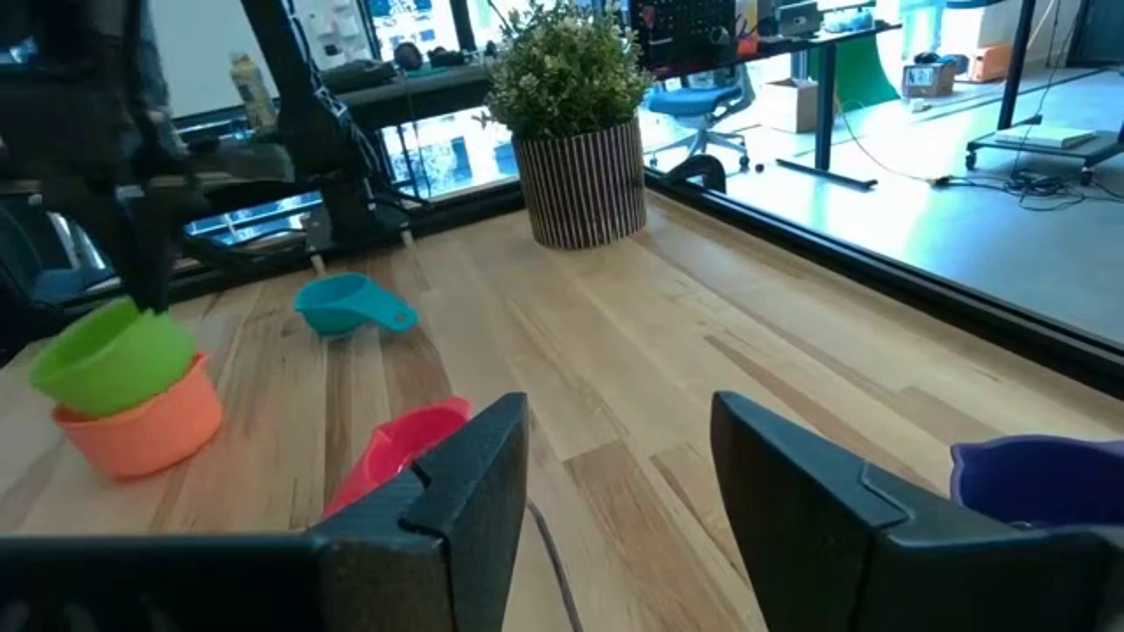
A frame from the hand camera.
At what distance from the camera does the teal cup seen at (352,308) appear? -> 48.3 cm
